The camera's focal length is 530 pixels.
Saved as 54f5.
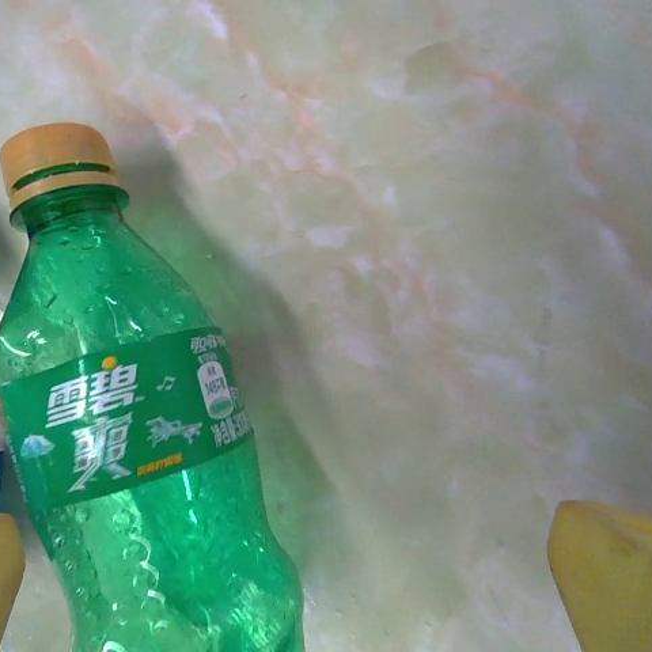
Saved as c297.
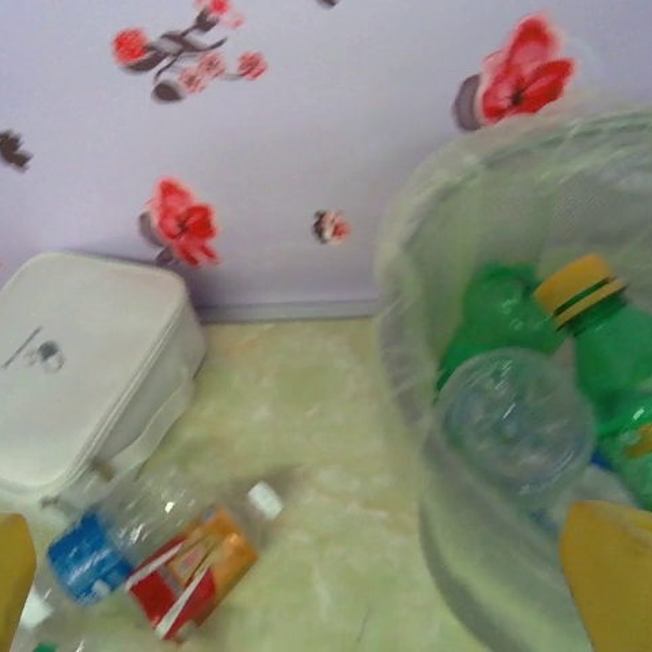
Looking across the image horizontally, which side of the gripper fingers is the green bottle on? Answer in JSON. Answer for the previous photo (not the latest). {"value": "left"}
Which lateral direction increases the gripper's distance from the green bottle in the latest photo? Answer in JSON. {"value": "left"}
